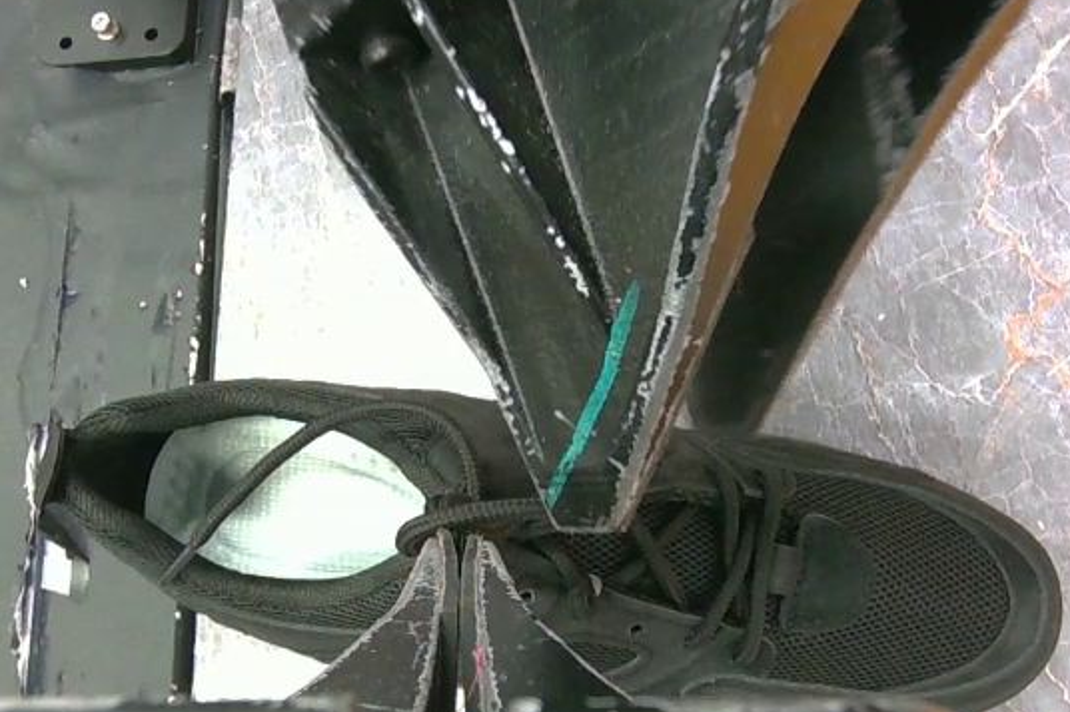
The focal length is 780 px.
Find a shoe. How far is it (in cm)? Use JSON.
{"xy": [785, 567], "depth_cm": 19.4}
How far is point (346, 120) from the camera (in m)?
0.104
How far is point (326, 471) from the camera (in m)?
0.245
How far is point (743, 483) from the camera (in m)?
0.196
